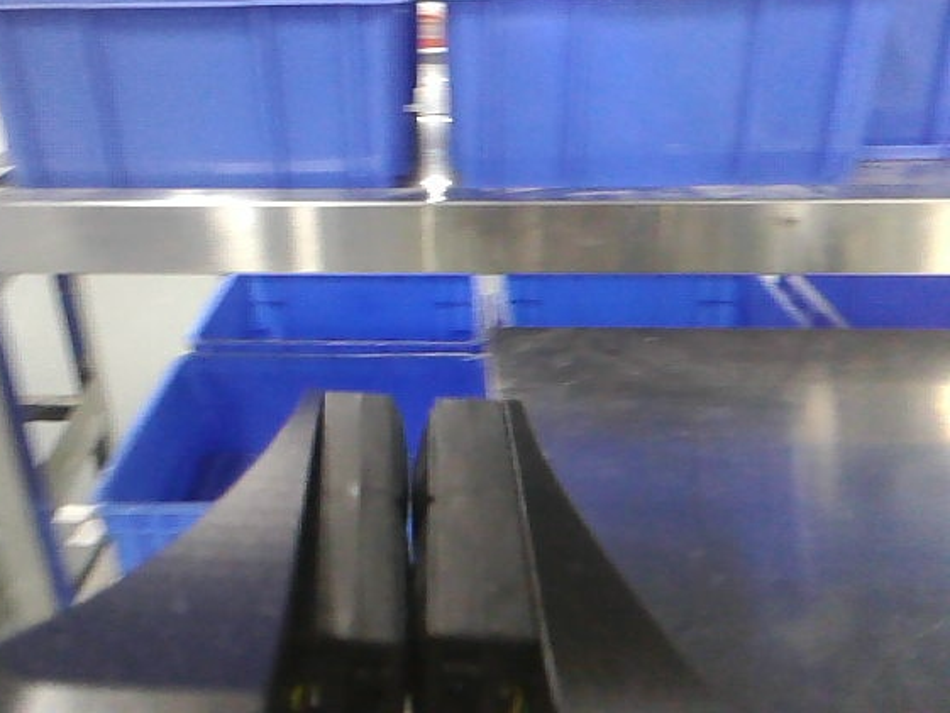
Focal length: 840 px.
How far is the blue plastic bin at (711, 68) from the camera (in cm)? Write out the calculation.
True size: about 31.9 cm
Edge pixels: (451, 68), (876, 68)
Size in the image = 876 - 451 = 425 px
Depth = focal length * true size / size in the image = 840 * 31.9 / 425 = 63.0 cm
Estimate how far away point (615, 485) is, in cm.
47.7
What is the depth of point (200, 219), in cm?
64.4
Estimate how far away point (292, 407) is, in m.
1.160
